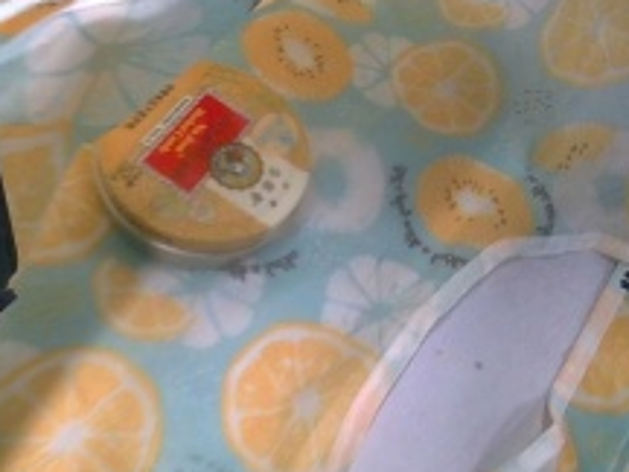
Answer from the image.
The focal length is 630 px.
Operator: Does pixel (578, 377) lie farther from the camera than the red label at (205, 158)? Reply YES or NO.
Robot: YES.
